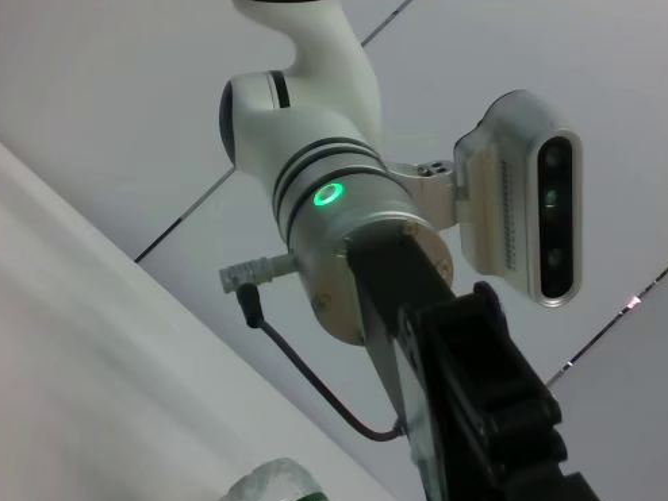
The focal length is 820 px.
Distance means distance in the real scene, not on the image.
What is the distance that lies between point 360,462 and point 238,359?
0.619ft

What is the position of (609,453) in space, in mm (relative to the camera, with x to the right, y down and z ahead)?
(257, 190, 768)

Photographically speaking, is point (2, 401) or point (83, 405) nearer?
point (2, 401)

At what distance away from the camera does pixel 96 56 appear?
754 mm

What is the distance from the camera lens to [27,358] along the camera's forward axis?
0.443 metres

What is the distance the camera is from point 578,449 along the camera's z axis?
80.2 cm

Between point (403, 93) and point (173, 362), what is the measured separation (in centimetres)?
35.6

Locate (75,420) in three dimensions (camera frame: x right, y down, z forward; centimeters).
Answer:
(-13.2, 8.7, 43.0)

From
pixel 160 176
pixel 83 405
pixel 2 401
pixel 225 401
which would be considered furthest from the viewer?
pixel 160 176

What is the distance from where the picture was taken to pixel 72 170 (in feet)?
2.553

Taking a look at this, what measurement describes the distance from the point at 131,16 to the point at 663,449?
61.4cm

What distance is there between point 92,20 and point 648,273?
0.621 metres

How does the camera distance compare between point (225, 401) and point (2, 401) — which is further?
point (225, 401)

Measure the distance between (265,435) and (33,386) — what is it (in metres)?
0.291

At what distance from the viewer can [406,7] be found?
31.35 inches

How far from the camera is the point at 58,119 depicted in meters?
0.762

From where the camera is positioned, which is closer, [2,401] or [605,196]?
[2,401]

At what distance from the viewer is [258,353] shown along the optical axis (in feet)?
2.787

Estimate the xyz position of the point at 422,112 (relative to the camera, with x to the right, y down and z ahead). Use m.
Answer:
(0.089, -0.139, 0.818)

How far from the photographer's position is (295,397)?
2.829 ft

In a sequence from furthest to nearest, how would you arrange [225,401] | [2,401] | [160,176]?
[160,176] → [225,401] → [2,401]

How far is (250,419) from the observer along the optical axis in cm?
68.3

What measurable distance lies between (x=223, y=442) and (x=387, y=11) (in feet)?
1.450
